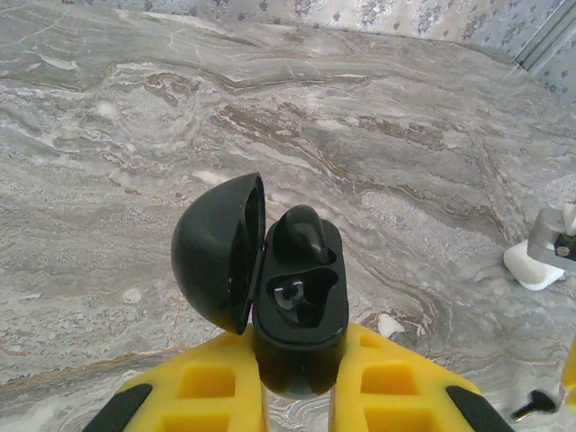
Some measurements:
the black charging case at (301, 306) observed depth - 7.9 cm
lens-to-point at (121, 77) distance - 32.8 cm
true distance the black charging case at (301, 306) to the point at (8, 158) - 27.1 cm
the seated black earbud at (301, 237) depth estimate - 8.5 cm
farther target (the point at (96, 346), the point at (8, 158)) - the point at (8, 158)
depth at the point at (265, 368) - 7.2 cm
